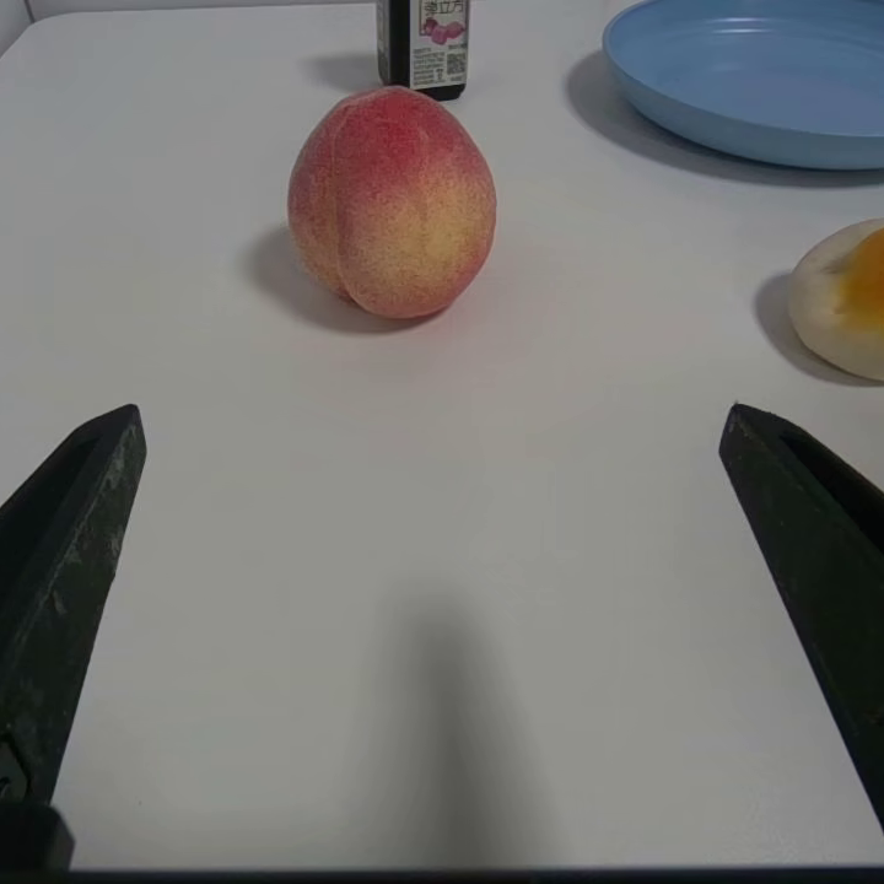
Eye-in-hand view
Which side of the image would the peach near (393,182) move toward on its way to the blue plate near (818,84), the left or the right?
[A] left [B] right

B

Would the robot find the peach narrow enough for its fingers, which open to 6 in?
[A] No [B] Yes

B

